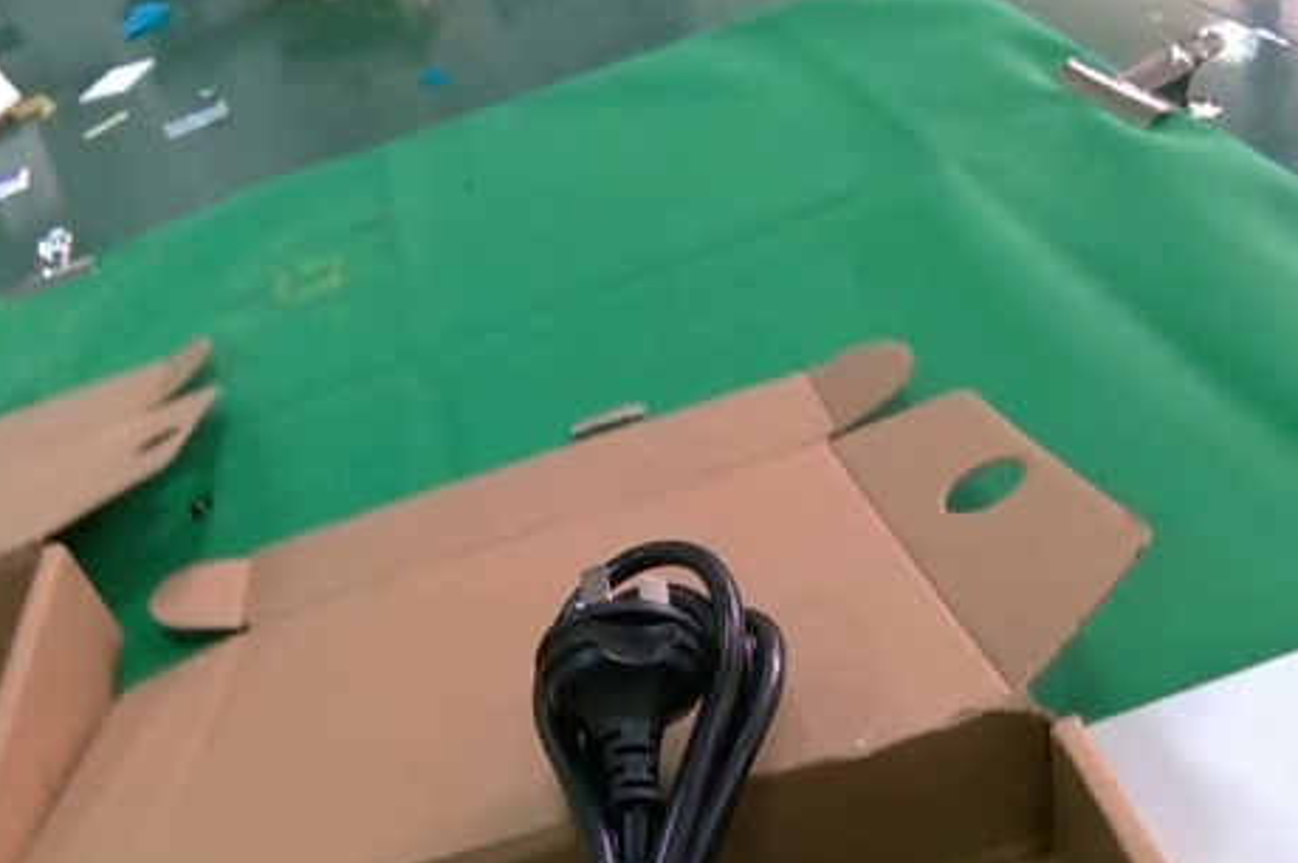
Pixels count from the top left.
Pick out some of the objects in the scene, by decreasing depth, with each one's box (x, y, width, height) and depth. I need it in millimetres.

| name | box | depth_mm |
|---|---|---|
| blue plastic scrap | [124, 0, 48, 42] | 4406 |
| metal binder clip | [1061, 28, 164, 99] | 532 |

